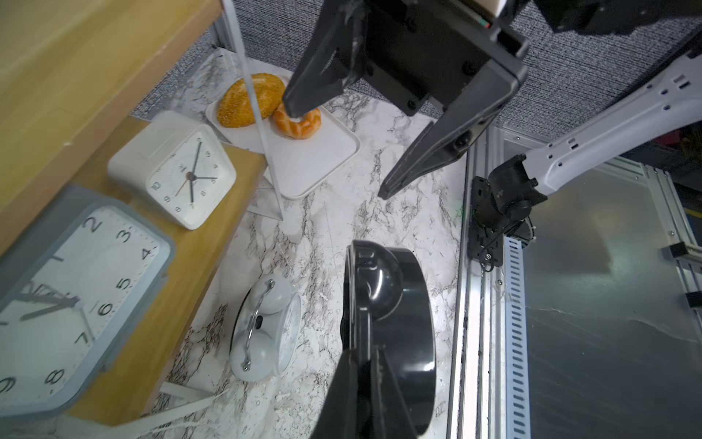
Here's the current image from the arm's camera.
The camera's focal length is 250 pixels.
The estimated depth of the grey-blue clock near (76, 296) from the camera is one hundred eighty-one millimetres.
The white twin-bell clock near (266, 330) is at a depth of two hundred eighty-four millimetres.
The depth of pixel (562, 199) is six hundred two millimetres.
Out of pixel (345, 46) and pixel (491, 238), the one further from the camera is pixel (491, 238).
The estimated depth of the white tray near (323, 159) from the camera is five hundred thirty-seven millimetres.
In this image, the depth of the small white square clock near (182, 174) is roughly two hundred thirty-three millimetres.
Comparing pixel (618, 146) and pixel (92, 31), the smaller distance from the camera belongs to pixel (92, 31).
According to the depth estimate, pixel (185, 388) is three hundred thirty-eight millimetres from the camera.
